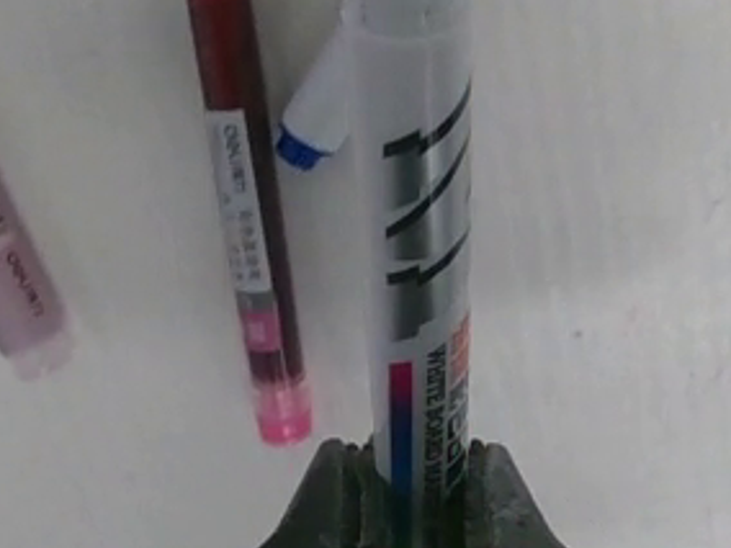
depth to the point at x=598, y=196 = 17.4 cm.
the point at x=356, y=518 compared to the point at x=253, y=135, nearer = The point at x=356, y=518.
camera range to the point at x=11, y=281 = 19.0 cm.
